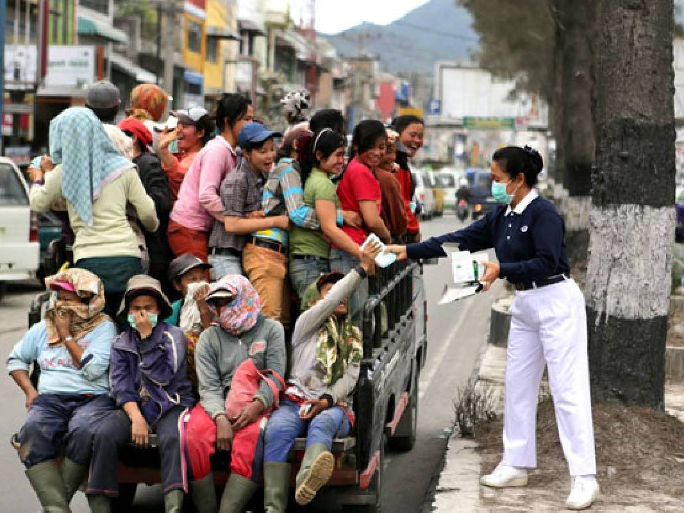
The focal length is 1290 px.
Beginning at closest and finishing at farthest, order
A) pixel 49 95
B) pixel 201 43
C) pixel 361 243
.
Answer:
pixel 361 243
pixel 49 95
pixel 201 43

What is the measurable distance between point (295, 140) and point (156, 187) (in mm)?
908

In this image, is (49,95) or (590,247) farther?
(49,95)

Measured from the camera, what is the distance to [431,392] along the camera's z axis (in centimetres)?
1188

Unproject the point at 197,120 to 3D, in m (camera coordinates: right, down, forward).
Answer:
(-0.94, -0.88, 8.35)

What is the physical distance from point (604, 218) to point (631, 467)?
159 cm

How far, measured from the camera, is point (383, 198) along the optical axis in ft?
27.7

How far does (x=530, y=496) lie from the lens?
681 centimetres

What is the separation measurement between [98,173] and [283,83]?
6223cm

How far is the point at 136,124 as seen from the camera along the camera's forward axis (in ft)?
26.2

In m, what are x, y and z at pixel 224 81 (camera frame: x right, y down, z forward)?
(-6.17, -9.17, 67.41)

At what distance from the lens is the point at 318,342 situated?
651 cm

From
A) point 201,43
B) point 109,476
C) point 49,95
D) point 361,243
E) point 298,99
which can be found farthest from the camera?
point 201,43

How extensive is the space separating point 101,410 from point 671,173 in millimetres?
3778

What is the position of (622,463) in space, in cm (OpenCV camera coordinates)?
(158, 117, 728)

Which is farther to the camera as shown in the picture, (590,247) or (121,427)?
(590,247)

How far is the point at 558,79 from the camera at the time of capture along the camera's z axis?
1351 inches

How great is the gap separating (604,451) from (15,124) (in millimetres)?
31634

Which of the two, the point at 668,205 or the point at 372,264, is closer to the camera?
the point at 372,264

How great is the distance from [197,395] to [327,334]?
0.77 meters

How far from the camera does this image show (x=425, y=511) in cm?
671

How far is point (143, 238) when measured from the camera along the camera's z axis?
7721 millimetres

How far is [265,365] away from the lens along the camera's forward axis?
648 centimetres
